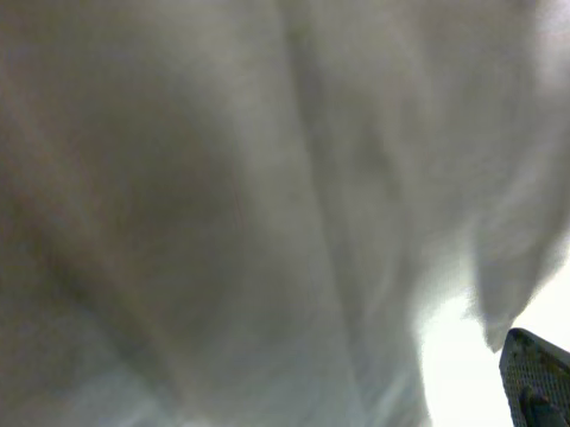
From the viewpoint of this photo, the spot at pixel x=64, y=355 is 8.6 centimeters away.
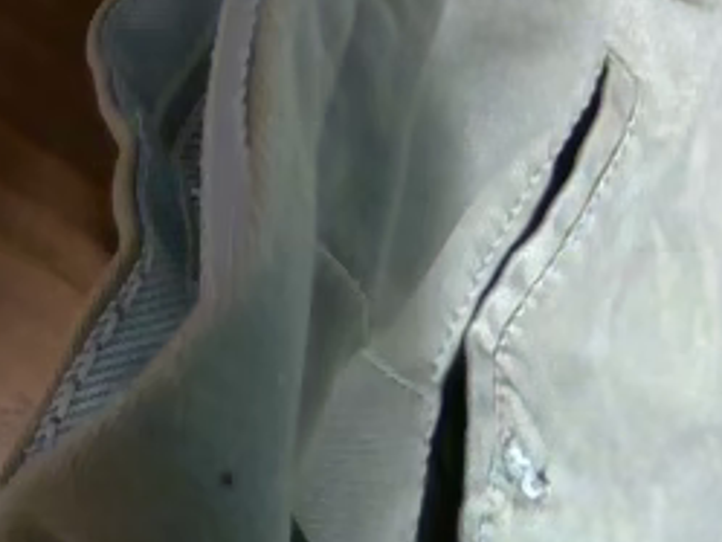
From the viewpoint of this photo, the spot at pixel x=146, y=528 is 7.8 centimeters away.
